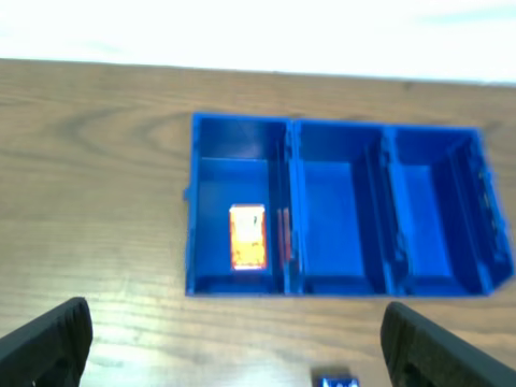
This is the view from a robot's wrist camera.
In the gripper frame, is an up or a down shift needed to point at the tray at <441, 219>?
Down.
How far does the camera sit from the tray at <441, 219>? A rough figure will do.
405 millimetres.
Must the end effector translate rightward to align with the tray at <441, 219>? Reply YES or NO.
YES.
